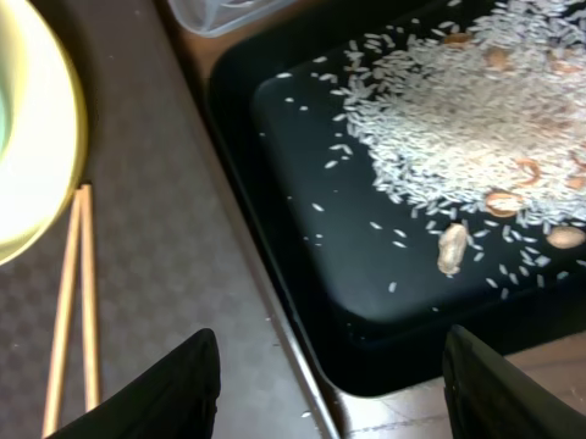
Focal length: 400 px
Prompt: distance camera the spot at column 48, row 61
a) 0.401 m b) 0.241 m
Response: b

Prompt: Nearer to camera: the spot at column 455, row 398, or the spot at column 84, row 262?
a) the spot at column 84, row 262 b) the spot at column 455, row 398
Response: b

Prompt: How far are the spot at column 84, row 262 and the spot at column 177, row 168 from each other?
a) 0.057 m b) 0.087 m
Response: b

